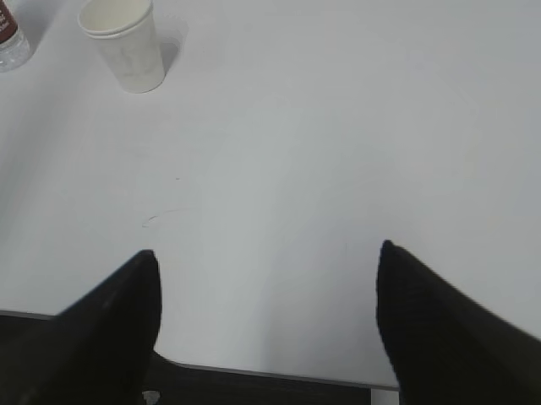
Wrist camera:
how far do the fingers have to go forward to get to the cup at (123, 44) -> Around 13.3 inches
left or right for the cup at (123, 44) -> Left
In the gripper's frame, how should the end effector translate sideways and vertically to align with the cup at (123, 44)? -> Left by 5.4 inches; up by 1.2 inches
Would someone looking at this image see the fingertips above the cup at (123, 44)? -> No
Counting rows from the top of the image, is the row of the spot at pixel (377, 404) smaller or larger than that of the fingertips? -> Larger
